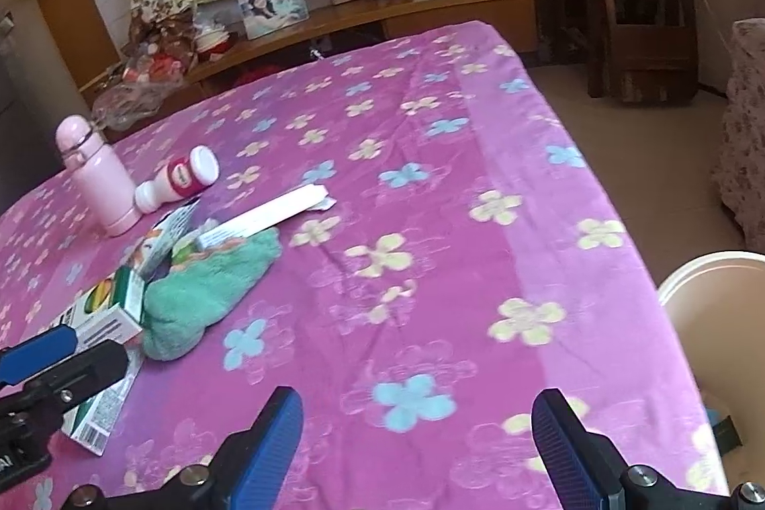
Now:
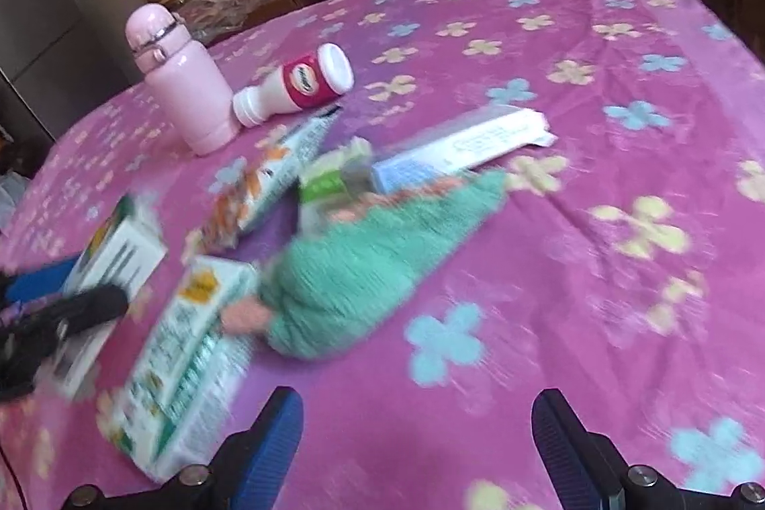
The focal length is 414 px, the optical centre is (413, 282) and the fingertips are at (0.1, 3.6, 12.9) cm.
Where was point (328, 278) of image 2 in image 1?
[166, 301]
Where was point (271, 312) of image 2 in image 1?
[144, 330]
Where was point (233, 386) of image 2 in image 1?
[127, 386]
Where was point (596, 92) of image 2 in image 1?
[379, 162]
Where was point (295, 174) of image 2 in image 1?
[168, 247]
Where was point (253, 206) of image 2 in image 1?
[139, 269]
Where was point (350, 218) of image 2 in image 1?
[181, 268]
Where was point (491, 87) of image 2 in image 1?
[307, 170]
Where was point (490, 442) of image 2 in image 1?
[262, 399]
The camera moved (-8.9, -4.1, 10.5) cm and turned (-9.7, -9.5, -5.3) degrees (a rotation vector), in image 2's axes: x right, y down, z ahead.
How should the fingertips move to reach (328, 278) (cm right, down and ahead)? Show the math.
Match in image 1: (166, 301)
Lens distortion: too large to triangulate
Estimated depth ≈ 16.4 cm
Right of the camera = (x - centre x) × depth / focal length = (328 - 413) × 16.4 / 414 = -3.4 cm
Down from the camera = (y - centre y) × depth / focal length = (278 - 282) × 16.4 / 414 = -0.2 cm
From the fingertips = (right, down, depth) - fingertips = (-3.4, -0.2, 16.4) - (0.1, 3.6, 12.9) = (-3.5, -3.8, 3.5) cm
Between the fingers? no
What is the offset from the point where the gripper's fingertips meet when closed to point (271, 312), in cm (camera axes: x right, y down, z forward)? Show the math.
Match in image 1: (144, 330)
Lens distortion: significant, but it mostly cancels in the depth
With the camera's turn undone = (144, 330) rotated by (9.7, 9.5, 5.3) degrees = (233, 239)
Shift in y = 239 - 312 = -73 px
Pixels from centre = 239 - 282 = -43 px
Depth = (focal length × move down - pixels from centre × move ahead) / shift = (414 × (-4.1) - (-43) × 10.5) / (-73) = (-1697.4 - (-451.5)) / (-73) = -1245.9 / (-73) = 17.1 cm
Right of the camera ≈ -6.2 cm
Down from the camera ≈ 1.3 cm
From the fingertips = (right, down, depth) - fingertips = (-6.2, 1.3, 17.1) - (0.1, 3.6, 12.9) = (-6.3, -2.3, 4.2) cm
Between the fingers? no
